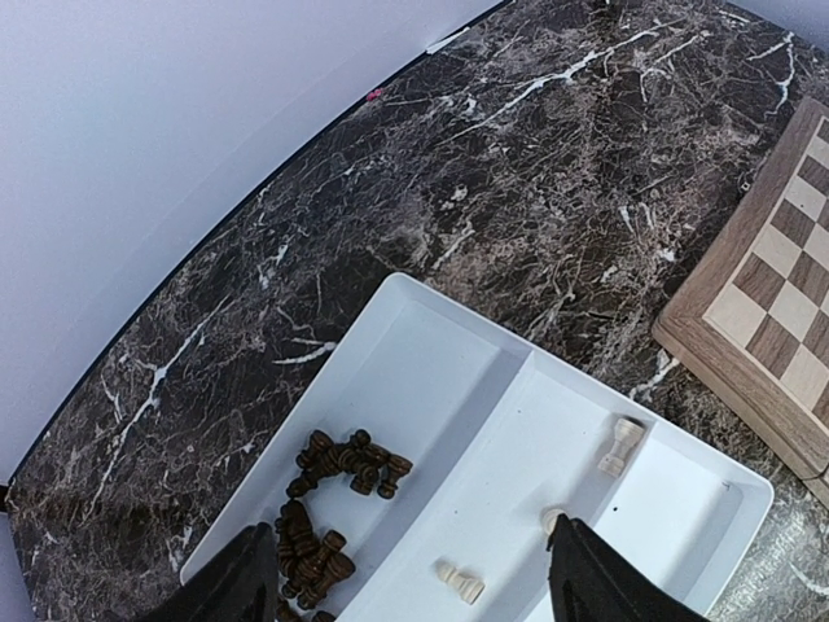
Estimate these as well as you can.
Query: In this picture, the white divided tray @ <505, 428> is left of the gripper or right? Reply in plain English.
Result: Pretty sure it's right.
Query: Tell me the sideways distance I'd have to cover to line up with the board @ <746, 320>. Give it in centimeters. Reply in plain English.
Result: My estimate is 20 centimetres to the right.
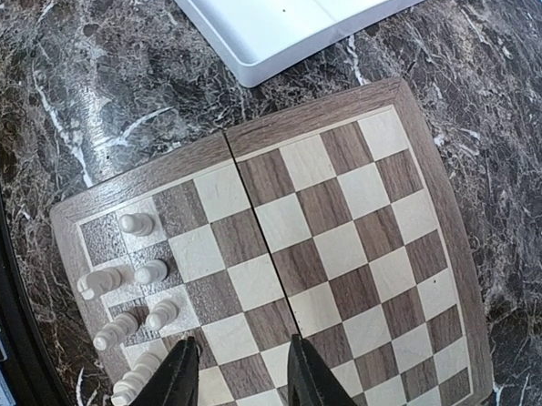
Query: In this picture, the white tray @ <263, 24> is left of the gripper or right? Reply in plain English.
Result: Pretty sure it's right.
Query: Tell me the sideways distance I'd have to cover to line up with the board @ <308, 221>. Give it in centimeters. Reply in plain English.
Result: My estimate is 4 centimetres to the right.
